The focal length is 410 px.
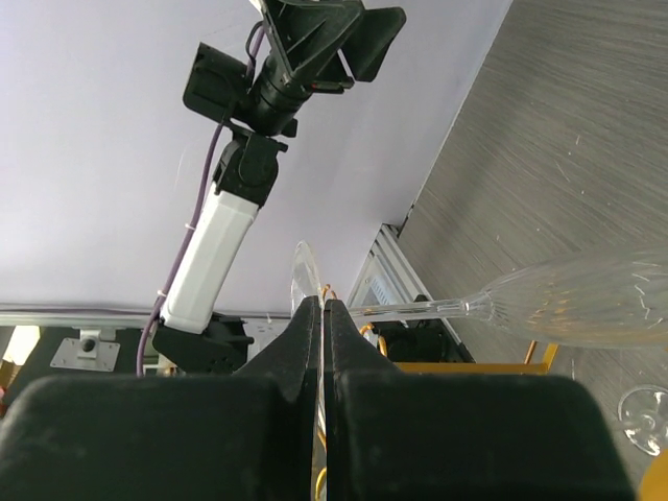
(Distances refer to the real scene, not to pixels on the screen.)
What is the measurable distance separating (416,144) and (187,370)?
22.78 inches

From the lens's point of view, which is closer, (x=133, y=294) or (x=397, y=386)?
(x=397, y=386)

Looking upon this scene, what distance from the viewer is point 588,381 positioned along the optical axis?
1.523ft

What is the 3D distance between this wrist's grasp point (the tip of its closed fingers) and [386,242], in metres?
0.75

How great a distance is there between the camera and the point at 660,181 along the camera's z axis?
0.41 m

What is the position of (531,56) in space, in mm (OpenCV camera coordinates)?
(288, -281, 575)

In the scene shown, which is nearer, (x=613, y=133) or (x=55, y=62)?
(x=613, y=133)

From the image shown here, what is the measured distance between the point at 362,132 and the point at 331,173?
0.320 feet

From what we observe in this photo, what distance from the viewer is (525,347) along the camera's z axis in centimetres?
54.7

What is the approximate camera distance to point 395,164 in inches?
32.00

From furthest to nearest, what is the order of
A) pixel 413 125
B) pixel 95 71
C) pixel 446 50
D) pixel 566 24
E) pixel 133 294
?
pixel 133 294 > pixel 413 125 > pixel 446 50 > pixel 95 71 > pixel 566 24

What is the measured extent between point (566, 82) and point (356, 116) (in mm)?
331

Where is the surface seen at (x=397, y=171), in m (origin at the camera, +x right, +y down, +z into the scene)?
(0.138, -0.168, 0.825)

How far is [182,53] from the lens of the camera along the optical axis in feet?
1.95

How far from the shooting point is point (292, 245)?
34.41 inches

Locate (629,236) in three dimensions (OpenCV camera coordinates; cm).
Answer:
(32.4, -2.0, 43.6)

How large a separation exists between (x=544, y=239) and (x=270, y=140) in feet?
1.22

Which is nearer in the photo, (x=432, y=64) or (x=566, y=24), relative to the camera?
(x=566, y=24)

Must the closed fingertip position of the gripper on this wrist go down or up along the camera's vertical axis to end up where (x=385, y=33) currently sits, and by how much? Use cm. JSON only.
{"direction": "up", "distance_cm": 20.9}

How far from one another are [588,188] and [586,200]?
0.049ft

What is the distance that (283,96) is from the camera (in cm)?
42.3

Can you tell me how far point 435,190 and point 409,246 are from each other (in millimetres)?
124

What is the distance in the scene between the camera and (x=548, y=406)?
0.105 ft

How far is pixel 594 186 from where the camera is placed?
1.561 ft

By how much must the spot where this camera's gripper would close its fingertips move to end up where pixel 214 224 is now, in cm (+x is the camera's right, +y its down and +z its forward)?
(-12.6, -5.2, 31.2)

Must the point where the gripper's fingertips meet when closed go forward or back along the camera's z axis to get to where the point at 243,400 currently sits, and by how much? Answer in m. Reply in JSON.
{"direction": "back", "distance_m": 0.116}

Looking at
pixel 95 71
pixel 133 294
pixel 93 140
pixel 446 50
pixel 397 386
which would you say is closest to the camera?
pixel 397 386
